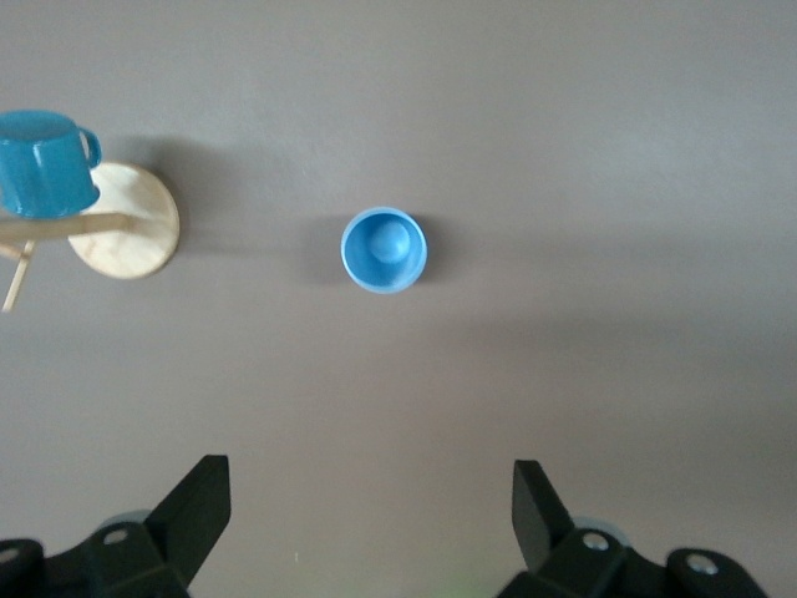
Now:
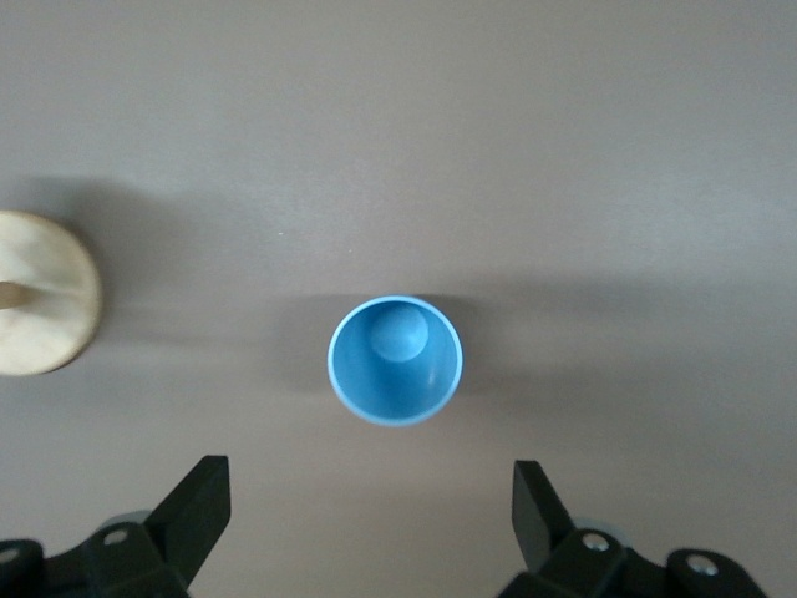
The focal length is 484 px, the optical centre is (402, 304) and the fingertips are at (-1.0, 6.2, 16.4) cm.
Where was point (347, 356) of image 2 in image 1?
[353, 253]
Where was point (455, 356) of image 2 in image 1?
[422, 248]
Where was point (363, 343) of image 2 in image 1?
[364, 247]
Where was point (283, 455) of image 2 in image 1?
[312, 330]
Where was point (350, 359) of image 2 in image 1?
[355, 255]
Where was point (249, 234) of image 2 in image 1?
[282, 174]
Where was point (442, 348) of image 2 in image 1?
[416, 246]
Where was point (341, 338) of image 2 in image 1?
[349, 241]
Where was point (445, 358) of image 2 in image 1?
[417, 251]
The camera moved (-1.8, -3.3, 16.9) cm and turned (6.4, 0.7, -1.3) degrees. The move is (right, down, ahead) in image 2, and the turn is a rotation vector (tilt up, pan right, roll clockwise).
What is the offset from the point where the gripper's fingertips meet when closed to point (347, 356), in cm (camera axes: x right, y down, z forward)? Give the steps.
Match in image 1: (353, 253)
Lens distortion: small
Corrected for the turn = (353, 253) rotated by (-6.4, -0.7, 1.3) degrees = (348, 306)
Disparity in y = 306 - 356 = -50 px
Pixels from centre = 306 - 304 = 2 px
Depth = (focal length × move down - pixels from centre × move ahead) / disparity = (484 × (-3.3) - 2 × 16.9) / (-50) = (-1597.2 - 33.8) / (-50) = -1631 / (-50) = 32.6 cm
Right of the camera = (x - centre x) × depth / focal length = (347 - 402) × 32.6 / 484 = -3.7 cm
Down from the camera = (y - centre y) × depth / focal length = (356 - 304) × 32.6 / 484 = 3.5 cm
Offset = (right, down, depth) - fingertips = (-3.7, 3.5, 32.6) - (-1.0, 6.2, 16.4) = (-2.7, -2.7, 16.2) cm
Between the fingers? no
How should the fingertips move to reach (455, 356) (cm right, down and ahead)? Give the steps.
Match in image 1: (422, 248)
Lens distortion: small
Corrected for the turn = (422, 248) rotated by (-6.4, -0.7, 1.3) degrees = (417, 303)
Disparity in y = 303 - 356 = -53 px
Pixels from centre = 303 - 304 = -1 px
Depth = (focal length × move down - pixels from centre × move ahead) / disparity = (484 × (-3.3) - (-1) × 16.9) / (-53) = (-1597.2 - (-16.9)) / (-53) = -1580.3 / (-53) = 29.8 cm
Right of the camera = (x - centre x) × depth / focal length = (455 - 402) × 29.8 / 484 = 3.3 cm
Down from the camera = (y - centre y) × depth / focal length = (356 - 304) × 29.8 / 484 = 3.2 cm
Offset = (right, down, depth) - fingertips = (3.3, 3.2, 29.8) - (-1.0, 6.2, 16.4) = (4.3, -3.0, 13.4) cm
Between the fingers? no
